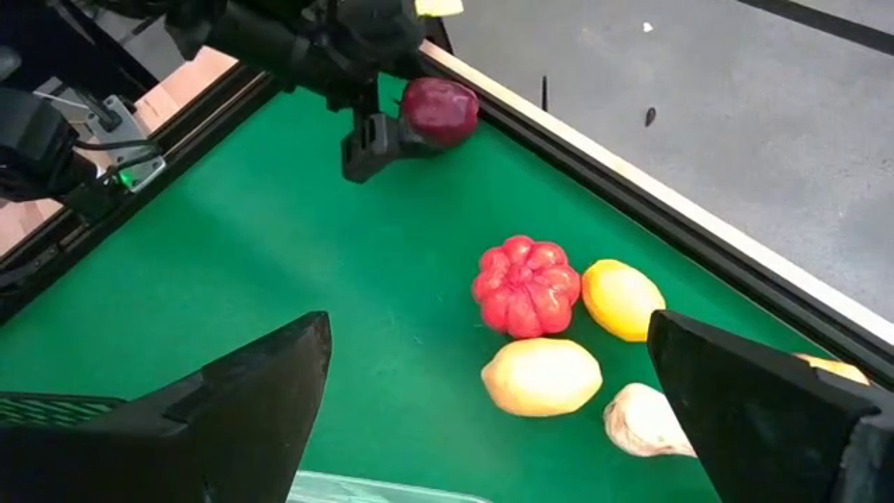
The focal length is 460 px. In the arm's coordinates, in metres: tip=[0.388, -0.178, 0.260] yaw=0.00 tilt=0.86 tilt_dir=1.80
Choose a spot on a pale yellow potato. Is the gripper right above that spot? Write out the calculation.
Pale yellow potato: pixel (542, 377)
Going straight down, the gripper lands at: (556, 435)
Error right in the image ~ -0.004 m
Error up in the image ~ 0.031 m
Image right, in the arm's axes = (cos(yaw), sin(yaw)) = (cos(0.00), sin(0.00)) = (1.000, 0.000)
Image up, in the arm's axes = (-sin(yaw), cos(yaw)) = (0.000, 1.000)
Move = error right * image right + error up * image up = -0.004 * (1.000, 0.000) + 0.031 * (0.000, 1.000) = (-0.004, 0.031) m
Goal = tip + move = (0.388, -0.178) + (-0.004, 0.031) = (0.384, -0.147) m
Distance to move = sqrt((-0.004)**2 + 0.031**2) = 0.031 m
Lined up (within 0.02 m)? 0.031 >= 0.02, so no
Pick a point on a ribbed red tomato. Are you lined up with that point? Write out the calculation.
Ribbed red tomato: pixel (527, 288)
Going straight down, the gripper lands at: (556, 435)
Error right in the image ~ -0.009 m
Error up in the image ~ 0.094 m
Image right, in the arm's axes = (cos(yaw), sin(yaw)) = (cos(0.00), sin(0.00)) = (1.000, 0.000)
Image up, in the arm's axes = (-sin(yaw), cos(yaw)) = (0.000, 1.000)
Move = error right * image right + error up * image up = -0.009 * (1.000, 0.000) + 0.094 * (0.000, 1.000) = (-0.009, 0.094) m
Goal = tip + move = (0.388, -0.178) + (-0.009, 0.094) = (0.379, -0.084) m
Distance to move = sqrt((-0.009)**2 + 0.094**2) = 0.094 m
Lined up (within 0.02 m)? 0.094 >= 0.02, so no
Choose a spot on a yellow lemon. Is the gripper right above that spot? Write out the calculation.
Yellow lemon: pixel (623, 301)
Going straight down, the gripper lands at: (556, 435)
Error right in the image ~ 0.057 m
Error up in the image ~ 0.083 m
Image right, in the arm's axes = (cos(yaw), sin(yaw)) = (cos(0.00), sin(0.00)) = (1.000, 0.000)
Image up, in the arm's axes = (-sin(yaw), cos(yaw)) = (0.000, 1.000)
Move = error right * image right + error up * image up = 0.057 * (1.000, 0.000) + 0.083 * (0.000, 1.000) = (0.057, 0.083) m
Goal = tip + move = (0.388, -0.178) + (0.057, 0.083) = (0.445, -0.095) m
Distance to move = sqrt(0.057**2 + 0.083**2) = 0.101 m
Lined up (within 0.02 m)? 0.101 >= 0.02, so no
